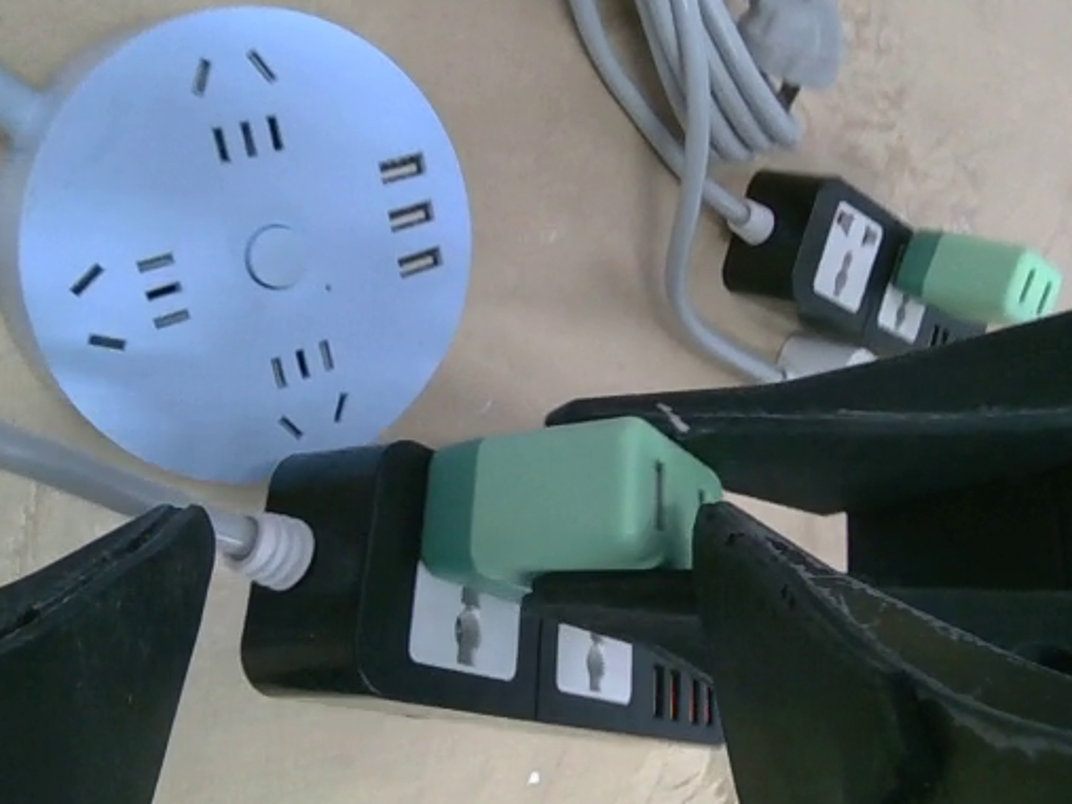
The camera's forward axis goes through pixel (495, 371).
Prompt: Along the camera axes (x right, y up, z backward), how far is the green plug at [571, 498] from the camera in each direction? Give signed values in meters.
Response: (0.013, -0.022, -0.155)

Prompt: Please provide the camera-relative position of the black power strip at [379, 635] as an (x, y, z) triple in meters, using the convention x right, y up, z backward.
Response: (-0.021, -0.047, -0.162)

